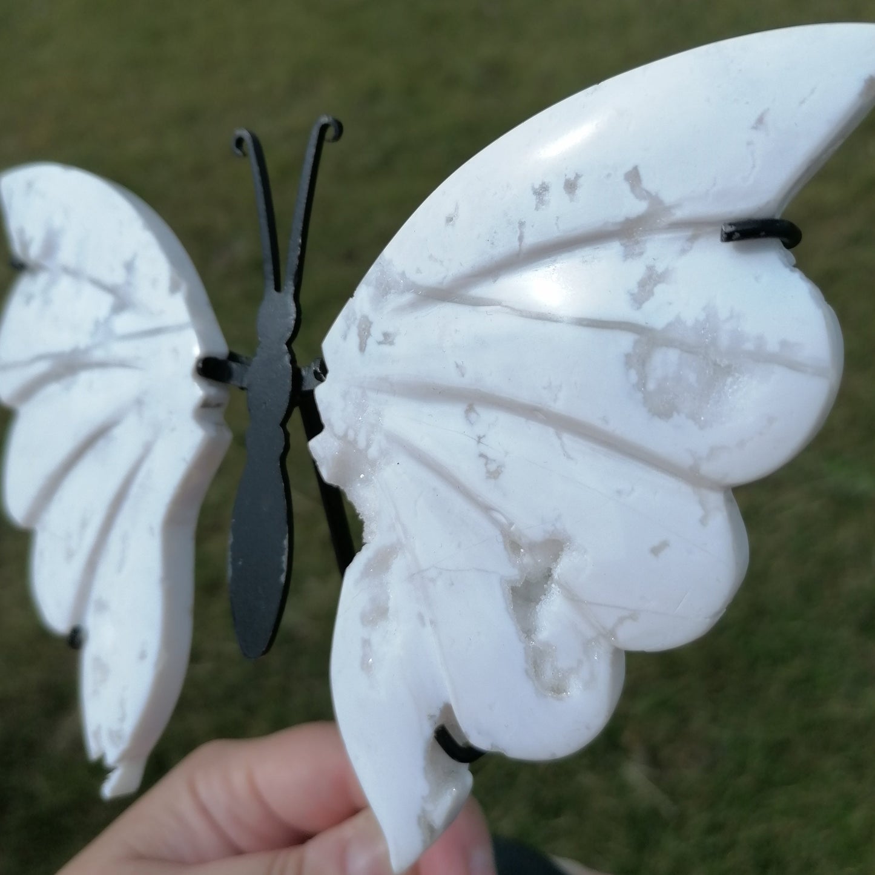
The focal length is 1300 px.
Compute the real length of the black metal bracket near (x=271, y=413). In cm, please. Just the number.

8.3

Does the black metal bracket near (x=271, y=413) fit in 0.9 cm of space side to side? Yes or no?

no

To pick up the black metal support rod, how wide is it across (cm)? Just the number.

0.3

